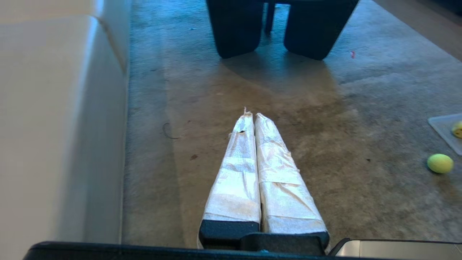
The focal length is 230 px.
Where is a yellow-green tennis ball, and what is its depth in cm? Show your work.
Pixel: (440, 163)
Endpoints: (440, 154), (440, 173)
Apparent size = 173 − 154 = 19 px
Actual size ≈ 6.5 cm
Distance = focal length × actual size / apparent size = 230 × 6.5 / 19 = 78.7 cm
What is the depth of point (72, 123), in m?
0.410
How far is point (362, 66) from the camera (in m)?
1.182
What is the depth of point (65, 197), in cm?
33.7
